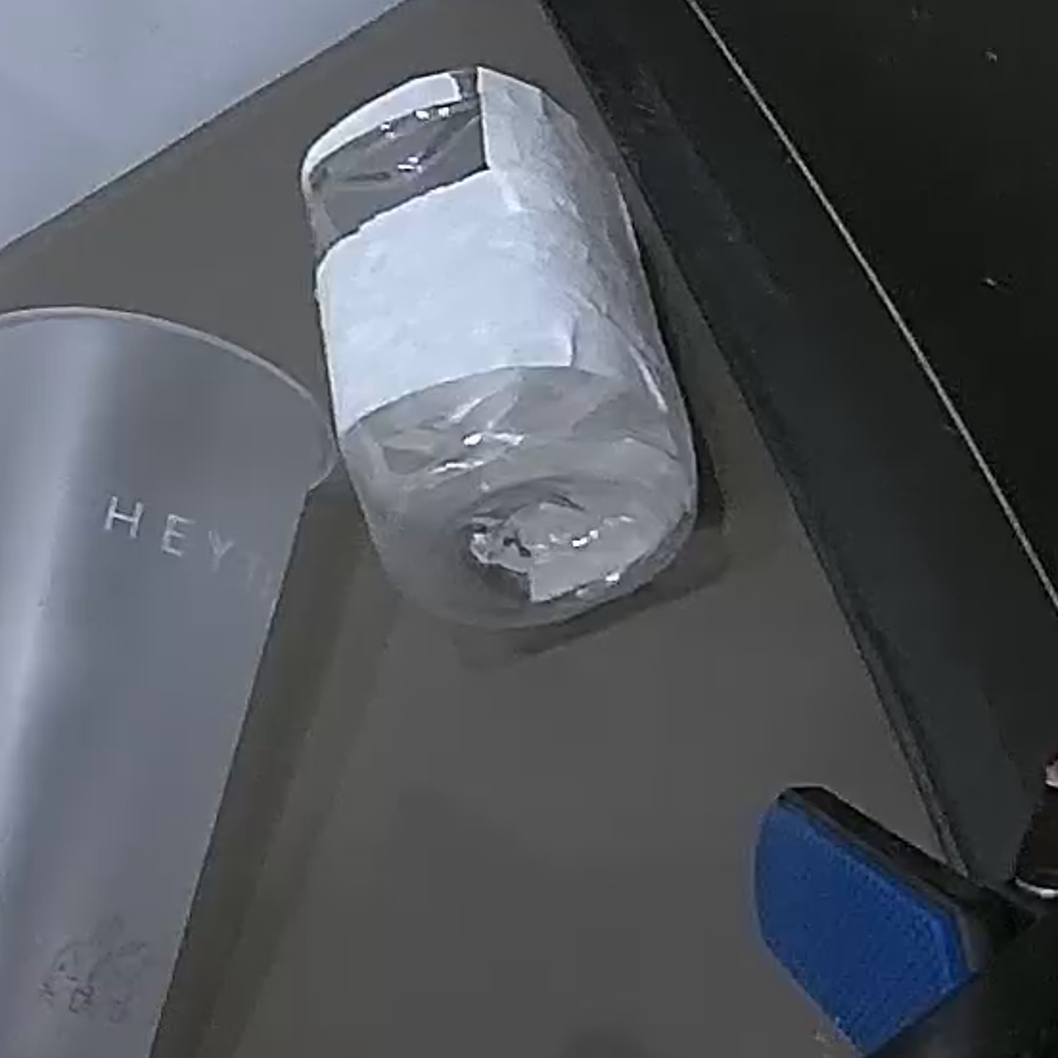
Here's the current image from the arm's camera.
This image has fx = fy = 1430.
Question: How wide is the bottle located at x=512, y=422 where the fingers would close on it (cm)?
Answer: Just about 5.6 cm.

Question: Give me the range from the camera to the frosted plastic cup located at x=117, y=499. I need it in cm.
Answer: I'd estimate 25.7 cm.

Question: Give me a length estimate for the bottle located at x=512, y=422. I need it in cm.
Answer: It measures roughly 10.4 cm.

